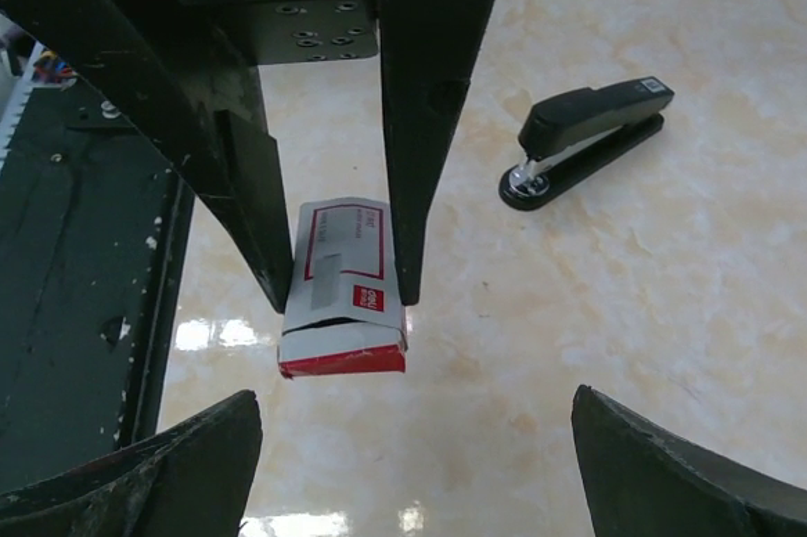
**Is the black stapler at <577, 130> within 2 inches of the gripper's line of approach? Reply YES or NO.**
NO

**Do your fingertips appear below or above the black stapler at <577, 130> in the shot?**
The fingertips appear below the black stapler at <577, 130> in the shot.

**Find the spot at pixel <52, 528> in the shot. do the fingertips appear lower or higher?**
The fingertips are higher in the shot.

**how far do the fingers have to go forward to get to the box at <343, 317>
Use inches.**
The box at <343, 317>: 1.1 inches.

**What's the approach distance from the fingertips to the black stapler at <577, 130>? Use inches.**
9.4 inches.

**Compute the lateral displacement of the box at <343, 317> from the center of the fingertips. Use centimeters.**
It comes to 2.3 centimeters to the left.

